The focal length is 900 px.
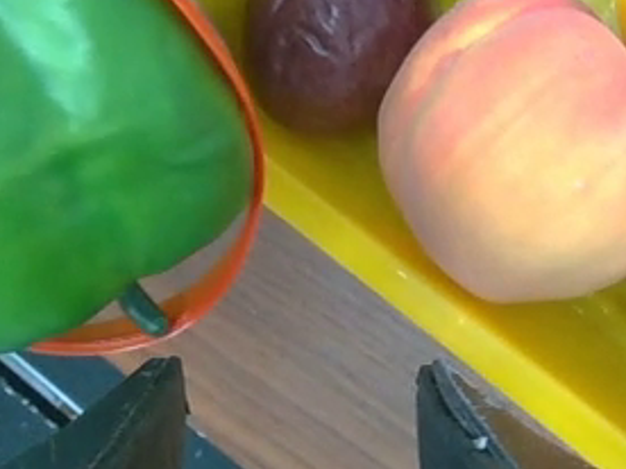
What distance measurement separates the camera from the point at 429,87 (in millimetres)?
213

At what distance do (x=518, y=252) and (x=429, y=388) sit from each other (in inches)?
2.98

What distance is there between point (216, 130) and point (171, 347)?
20.1cm

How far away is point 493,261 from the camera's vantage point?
8.01 inches

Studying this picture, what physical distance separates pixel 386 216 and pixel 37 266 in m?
0.122

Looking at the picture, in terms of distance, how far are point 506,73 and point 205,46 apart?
79 millimetres

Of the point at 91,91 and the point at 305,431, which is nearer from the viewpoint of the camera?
the point at 91,91

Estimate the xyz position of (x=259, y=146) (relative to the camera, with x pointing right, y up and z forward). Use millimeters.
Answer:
(-9, 15, 155)

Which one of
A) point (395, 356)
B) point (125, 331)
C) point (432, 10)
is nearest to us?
point (125, 331)

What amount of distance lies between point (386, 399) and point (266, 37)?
12.7 cm

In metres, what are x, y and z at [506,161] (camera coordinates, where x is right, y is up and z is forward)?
(0.042, 0.016, 0.194)

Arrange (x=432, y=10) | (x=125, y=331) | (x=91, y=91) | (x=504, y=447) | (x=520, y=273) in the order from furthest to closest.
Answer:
(x=432, y=10) > (x=520, y=273) > (x=125, y=331) > (x=91, y=91) > (x=504, y=447)

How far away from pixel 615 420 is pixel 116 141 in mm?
137

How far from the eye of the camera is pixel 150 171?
0.458ft

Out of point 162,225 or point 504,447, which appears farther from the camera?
point 162,225

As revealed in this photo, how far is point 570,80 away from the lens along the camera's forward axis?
193 millimetres

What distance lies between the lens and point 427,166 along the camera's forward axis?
0.207 m

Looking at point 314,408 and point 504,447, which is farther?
point 314,408

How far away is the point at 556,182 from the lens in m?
0.192

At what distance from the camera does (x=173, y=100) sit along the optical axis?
0.452ft

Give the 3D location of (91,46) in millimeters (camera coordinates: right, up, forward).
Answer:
(-33, 28, 132)

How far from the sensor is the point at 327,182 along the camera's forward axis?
24.3 centimetres

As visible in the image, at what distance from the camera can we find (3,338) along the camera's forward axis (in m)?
0.141
